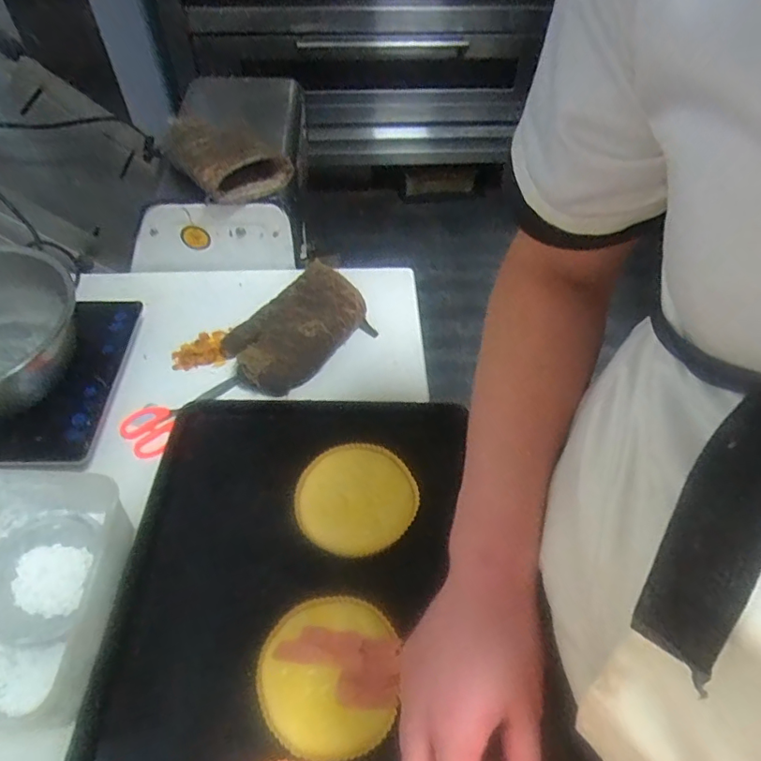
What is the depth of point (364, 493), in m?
0.664
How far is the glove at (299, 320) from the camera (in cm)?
82.6
